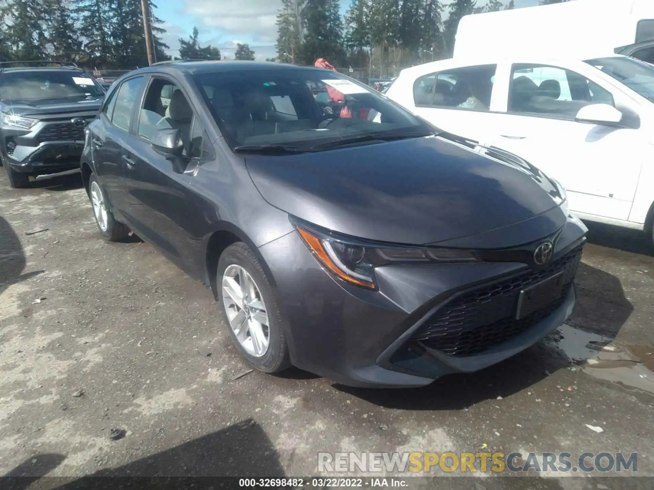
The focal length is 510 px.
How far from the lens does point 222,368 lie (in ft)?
9.68

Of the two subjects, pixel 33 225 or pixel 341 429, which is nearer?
pixel 341 429

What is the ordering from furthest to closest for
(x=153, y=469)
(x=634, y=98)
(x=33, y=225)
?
(x=33, y=225), (x=634, y=98), (x=153, y=469)

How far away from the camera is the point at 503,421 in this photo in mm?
2424

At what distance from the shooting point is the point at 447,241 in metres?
2.20

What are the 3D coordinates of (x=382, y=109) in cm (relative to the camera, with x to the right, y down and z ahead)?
(41, -99, 371)

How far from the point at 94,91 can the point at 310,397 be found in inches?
328

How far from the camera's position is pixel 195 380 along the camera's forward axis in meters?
2.85

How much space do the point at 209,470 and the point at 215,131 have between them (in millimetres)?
1800

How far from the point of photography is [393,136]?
3.25m

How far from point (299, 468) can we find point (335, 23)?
199ft

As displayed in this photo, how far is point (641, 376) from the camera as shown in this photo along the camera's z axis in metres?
2.74

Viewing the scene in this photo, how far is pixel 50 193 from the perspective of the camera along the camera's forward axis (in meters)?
7.63

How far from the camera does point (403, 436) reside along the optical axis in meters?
2.36

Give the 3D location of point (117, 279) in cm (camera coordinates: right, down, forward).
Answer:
(-177, 29, 429)

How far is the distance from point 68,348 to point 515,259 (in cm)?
274

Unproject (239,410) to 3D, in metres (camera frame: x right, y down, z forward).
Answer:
(-0.45, 0.84, 2.58)

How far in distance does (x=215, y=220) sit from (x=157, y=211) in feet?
3.15

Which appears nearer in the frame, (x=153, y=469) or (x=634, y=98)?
(x=153, y=469)

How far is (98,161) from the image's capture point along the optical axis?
461 centimetres

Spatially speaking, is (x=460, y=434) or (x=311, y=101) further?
(x=311, y=101)

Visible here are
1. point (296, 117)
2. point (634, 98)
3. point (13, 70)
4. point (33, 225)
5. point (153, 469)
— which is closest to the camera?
point (153, 469)

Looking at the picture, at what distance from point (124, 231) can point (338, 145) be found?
293cm
